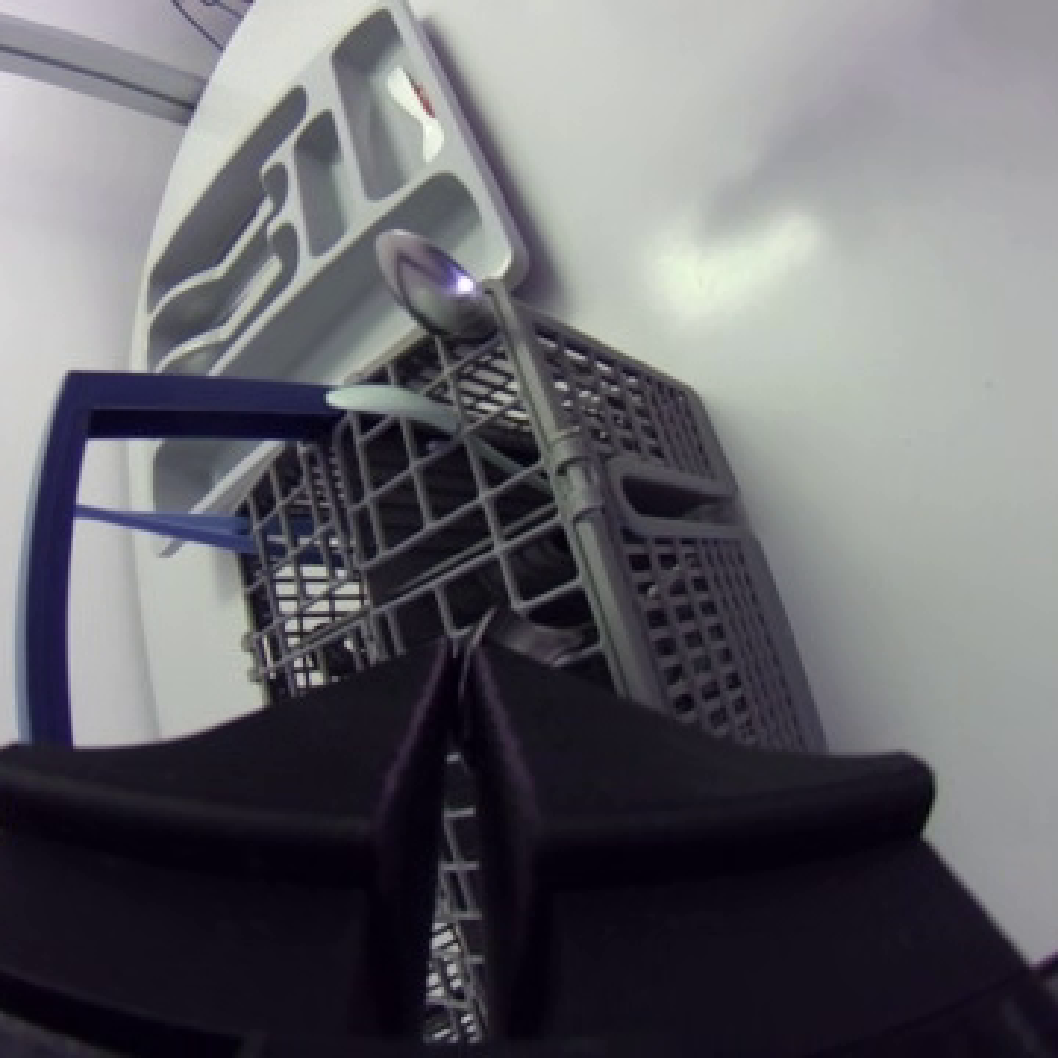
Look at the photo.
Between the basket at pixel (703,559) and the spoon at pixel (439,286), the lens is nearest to the spoon.
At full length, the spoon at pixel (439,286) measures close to 3.7 cm.
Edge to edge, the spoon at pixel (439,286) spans 1.8 cm.
